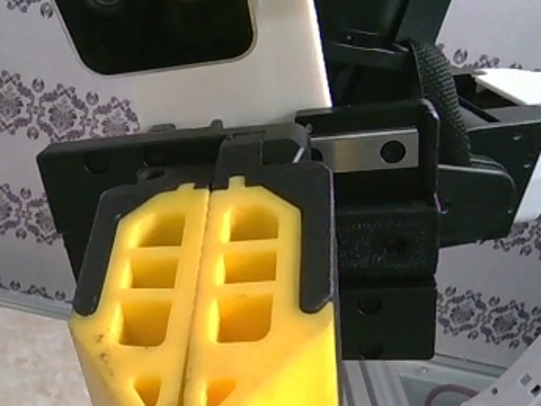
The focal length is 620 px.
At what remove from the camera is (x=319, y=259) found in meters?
0.117

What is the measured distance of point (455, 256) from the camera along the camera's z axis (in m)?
0.783

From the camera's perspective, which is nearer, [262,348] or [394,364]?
[262,348]

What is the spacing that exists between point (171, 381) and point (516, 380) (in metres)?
0.427

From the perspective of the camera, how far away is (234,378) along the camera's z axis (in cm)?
10.2

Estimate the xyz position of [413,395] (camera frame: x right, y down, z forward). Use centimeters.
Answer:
(17.0, 23.3, 75.4)

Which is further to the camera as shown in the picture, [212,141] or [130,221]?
[212,141]

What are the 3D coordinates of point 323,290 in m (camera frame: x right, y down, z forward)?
(0.009, 0.016, 0.112)

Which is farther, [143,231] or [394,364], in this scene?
[394,364]

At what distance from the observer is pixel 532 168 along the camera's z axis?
0.276 meters

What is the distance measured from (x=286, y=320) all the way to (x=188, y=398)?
22 mm

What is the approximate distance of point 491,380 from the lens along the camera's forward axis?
0.832 meters

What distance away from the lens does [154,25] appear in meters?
0.138

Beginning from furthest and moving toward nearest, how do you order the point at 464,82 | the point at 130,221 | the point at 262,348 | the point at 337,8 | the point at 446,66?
the point at 464,82 > the point at 446,66 > the point at 337,8 > the point at 130,221 > the point at 262,348

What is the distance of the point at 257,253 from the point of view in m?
0.121

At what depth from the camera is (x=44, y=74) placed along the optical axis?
0.643 m

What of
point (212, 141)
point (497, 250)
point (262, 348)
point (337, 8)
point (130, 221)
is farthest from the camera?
point (497, 250)

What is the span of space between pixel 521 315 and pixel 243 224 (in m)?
0.784

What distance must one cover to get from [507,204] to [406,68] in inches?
2.77

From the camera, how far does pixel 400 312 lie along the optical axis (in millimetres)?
168

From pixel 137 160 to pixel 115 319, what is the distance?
0.055 metres

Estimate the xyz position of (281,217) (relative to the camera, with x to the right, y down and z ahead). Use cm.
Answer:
(0.2, 0.3, 12.7)

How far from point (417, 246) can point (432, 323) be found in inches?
0.85
